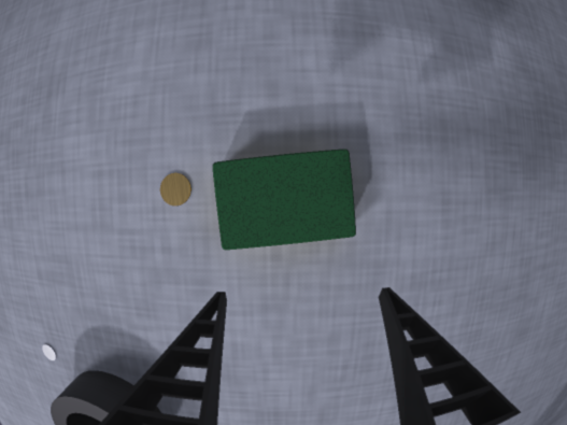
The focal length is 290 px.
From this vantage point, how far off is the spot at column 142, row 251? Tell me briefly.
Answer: The spot at column 142, row 251 sits about 0.210 metres away.
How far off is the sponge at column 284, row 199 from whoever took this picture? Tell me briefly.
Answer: 0.179 metres or so.
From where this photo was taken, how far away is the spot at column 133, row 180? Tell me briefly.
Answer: Somewhere near 0.204 metres.
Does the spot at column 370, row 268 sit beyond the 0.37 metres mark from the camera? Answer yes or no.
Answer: no
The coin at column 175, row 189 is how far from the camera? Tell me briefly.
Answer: The depth is 0.204 metres.
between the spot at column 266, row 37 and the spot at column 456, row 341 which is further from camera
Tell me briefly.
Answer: The spot at column 456, row 341, I'd say.
